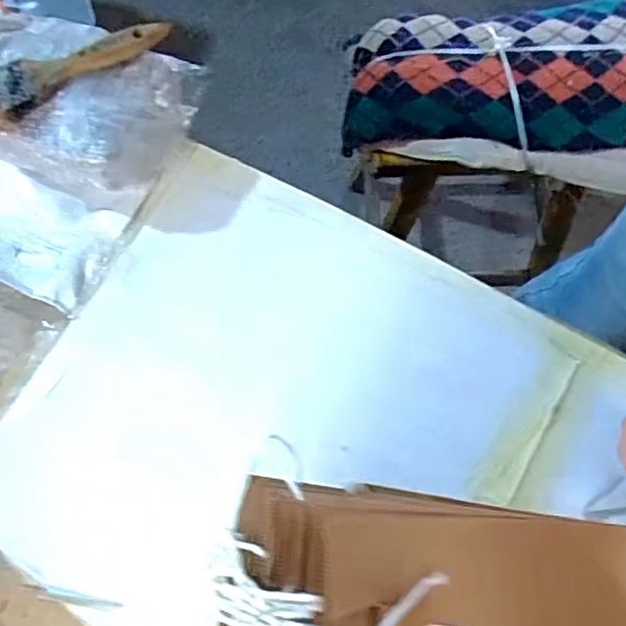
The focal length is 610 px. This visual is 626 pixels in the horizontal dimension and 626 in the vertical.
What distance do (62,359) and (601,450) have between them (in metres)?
0.41

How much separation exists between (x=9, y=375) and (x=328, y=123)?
903mm

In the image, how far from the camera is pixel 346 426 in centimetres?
46.7

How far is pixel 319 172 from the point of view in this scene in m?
1.19

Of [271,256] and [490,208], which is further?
[490,208]

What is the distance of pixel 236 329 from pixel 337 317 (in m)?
0.08

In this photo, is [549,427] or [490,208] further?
[490,208]

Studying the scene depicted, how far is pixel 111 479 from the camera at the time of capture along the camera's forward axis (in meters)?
0.46

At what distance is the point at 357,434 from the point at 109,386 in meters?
0.20

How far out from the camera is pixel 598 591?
0.38 meters

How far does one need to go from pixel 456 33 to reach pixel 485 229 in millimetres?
493

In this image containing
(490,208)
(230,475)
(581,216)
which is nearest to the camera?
(230,475)

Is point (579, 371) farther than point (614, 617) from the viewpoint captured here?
Yes

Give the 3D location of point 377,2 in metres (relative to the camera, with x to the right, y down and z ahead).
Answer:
(0.143, -0.690, 1.374)

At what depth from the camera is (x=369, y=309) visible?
1.601ft

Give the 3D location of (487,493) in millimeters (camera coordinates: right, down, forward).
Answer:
(128, 132, 453)

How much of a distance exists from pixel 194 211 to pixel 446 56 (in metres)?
0.43

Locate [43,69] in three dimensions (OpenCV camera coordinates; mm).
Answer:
(-205, -186, 457)

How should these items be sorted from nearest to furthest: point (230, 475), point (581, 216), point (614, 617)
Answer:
point (614, 617)
point (230, 475)
point (581, 216)

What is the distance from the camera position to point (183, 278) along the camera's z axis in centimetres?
49.4

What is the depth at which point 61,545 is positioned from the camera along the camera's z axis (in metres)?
0.44

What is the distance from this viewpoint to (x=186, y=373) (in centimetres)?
47.8

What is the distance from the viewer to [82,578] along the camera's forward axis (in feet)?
1.42
